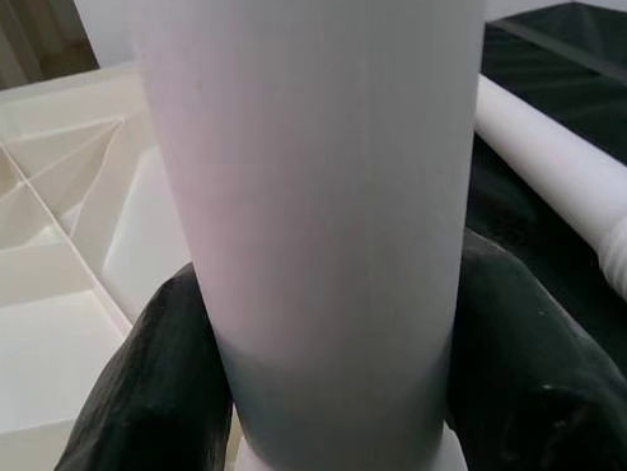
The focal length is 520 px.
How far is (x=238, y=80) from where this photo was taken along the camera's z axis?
4.9 cm

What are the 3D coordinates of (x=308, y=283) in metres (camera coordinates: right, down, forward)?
(-0.001, 0.005, 0.055)

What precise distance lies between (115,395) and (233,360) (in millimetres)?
15

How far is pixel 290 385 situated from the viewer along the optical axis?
0.063 metres

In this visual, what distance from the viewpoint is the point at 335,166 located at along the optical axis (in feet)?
0.167

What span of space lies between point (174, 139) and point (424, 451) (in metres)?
0.055

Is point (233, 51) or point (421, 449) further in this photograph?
point (421, 449)

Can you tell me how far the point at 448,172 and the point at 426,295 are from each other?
0.014m

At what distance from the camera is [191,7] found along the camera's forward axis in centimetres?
4.8

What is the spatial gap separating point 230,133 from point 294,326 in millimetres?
22

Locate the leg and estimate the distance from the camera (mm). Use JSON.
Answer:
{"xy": [309, 175], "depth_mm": 51}

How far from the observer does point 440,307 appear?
62mm

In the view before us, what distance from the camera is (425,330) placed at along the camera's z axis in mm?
62

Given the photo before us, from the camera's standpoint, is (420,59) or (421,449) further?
(421,449)

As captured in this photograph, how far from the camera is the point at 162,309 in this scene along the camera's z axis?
67 mm

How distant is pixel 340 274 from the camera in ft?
0.180

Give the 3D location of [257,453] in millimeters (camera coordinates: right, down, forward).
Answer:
(-8, 33, 78)
